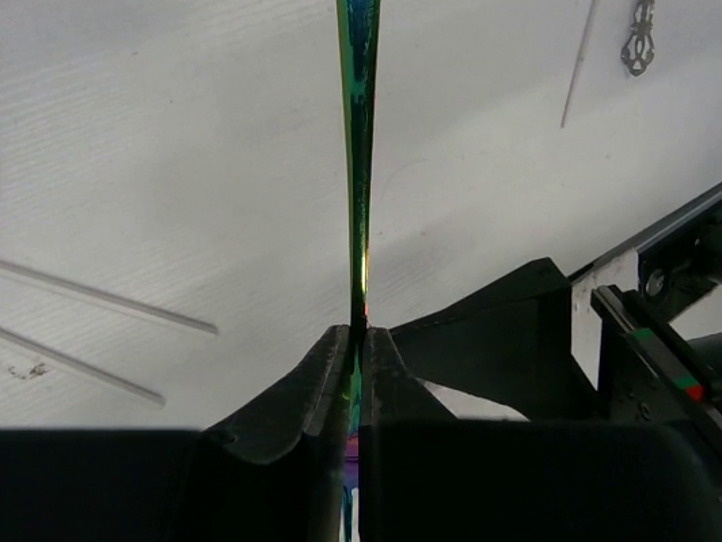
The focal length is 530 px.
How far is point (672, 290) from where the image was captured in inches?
21.67

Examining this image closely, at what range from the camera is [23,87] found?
238 mm

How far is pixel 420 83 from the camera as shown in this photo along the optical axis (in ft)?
1.097

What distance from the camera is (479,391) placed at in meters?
0.213

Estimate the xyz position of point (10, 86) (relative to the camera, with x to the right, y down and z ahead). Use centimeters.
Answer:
(-15.4, -8.1, 23.6)

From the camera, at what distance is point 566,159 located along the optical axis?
421mm

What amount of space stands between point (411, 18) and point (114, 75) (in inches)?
6.72

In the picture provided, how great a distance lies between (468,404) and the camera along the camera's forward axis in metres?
0.456

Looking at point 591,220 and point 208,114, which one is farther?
point 591,220

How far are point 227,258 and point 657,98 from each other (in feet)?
1.277

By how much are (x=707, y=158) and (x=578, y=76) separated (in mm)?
220

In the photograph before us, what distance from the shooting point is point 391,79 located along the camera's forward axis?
32.4cm

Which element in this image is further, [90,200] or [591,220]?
[591,220]

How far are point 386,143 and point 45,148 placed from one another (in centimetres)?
18.7

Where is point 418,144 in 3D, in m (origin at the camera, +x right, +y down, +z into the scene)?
(0.038, -0.083, 0.349)

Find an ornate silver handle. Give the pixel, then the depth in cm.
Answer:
(641, 25), 40.9 cm

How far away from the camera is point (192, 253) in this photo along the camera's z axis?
300mm

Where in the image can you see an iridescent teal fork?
(357, 147)

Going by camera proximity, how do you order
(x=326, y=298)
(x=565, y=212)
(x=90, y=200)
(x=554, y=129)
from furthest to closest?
1. (x=565, y=212)
2. (x=554, y=129)
3. (x=326, y=298)
4. (x=90, y=200)
